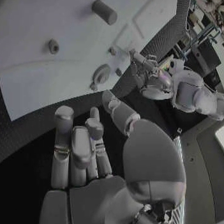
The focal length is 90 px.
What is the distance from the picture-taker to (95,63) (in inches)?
8.03

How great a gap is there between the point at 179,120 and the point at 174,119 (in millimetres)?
187

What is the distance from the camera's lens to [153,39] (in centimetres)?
28.2

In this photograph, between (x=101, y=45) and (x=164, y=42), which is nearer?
(x=101, y=45)

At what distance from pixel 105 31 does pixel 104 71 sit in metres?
0.097

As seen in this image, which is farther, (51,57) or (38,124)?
(38,124)

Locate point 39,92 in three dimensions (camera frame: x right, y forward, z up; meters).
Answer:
(-0.144, 0.135, 0.036)

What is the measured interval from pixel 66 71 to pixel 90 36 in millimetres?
72

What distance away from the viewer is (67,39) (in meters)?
0.103

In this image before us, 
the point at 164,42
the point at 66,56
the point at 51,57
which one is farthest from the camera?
the point at 164,42

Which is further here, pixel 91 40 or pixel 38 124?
pixel 38 124

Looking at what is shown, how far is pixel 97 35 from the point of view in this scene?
0.455 feet

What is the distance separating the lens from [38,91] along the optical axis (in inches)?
5.18

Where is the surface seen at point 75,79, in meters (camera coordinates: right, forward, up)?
(-0.088, 0.195, 0.065)

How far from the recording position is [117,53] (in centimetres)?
22.7

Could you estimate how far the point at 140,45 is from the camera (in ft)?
0.861

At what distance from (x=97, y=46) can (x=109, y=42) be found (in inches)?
1.23

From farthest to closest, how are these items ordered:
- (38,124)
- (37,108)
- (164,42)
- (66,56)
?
(164,42)
(38,124)
(37,108)
(66,56)

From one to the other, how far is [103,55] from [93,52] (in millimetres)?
37

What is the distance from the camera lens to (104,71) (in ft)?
0.775

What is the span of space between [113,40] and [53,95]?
6.76 inches

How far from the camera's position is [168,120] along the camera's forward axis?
95.99 inches

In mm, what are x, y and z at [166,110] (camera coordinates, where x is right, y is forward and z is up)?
(1757, 2467, 80)
